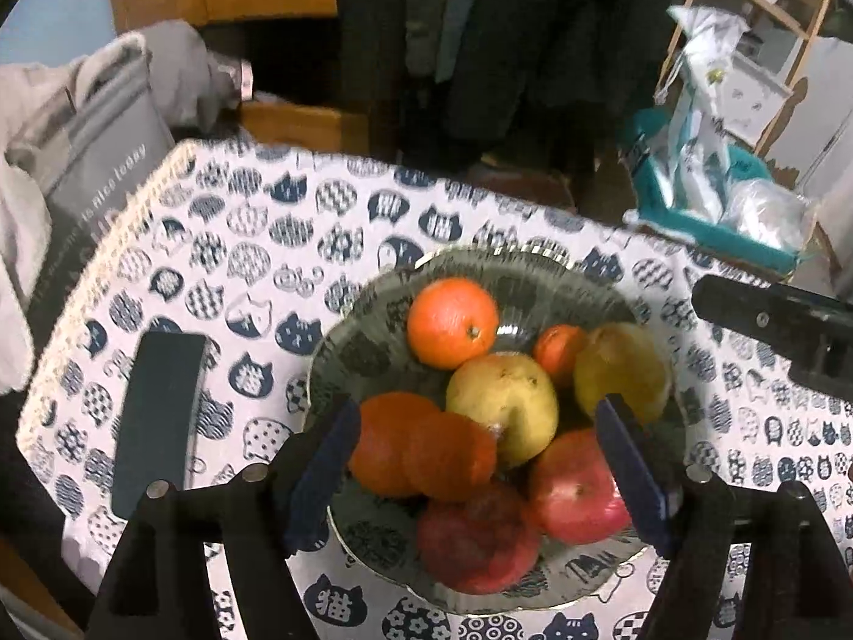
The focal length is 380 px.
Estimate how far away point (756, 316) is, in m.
0.10
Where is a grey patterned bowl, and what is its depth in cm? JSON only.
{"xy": [356, 361], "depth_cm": 26.4}
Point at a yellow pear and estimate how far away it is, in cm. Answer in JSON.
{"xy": [501, 404], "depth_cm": 19.6}
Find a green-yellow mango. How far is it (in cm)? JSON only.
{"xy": [622, 370], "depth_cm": 19.7}
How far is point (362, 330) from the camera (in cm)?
27.2
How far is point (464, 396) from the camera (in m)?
0.21
